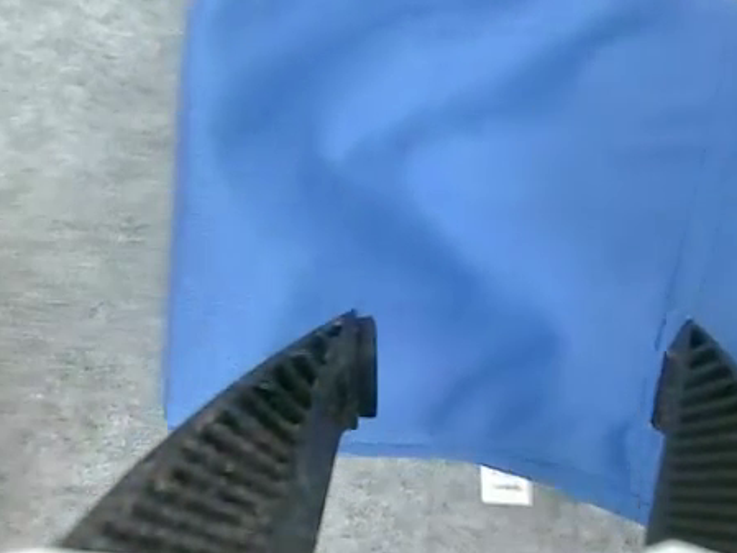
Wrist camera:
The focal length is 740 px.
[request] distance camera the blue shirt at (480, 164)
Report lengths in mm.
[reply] 183 millimeters
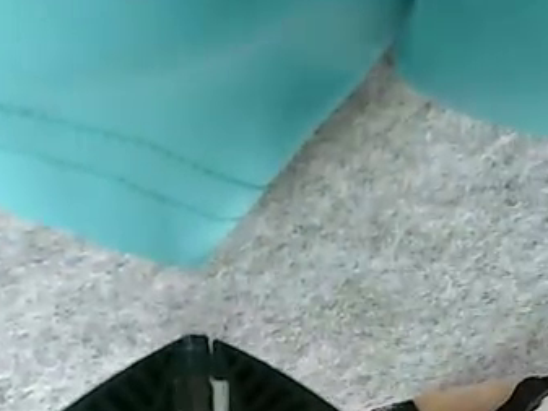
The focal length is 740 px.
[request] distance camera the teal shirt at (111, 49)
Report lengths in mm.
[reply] 105 millimeters
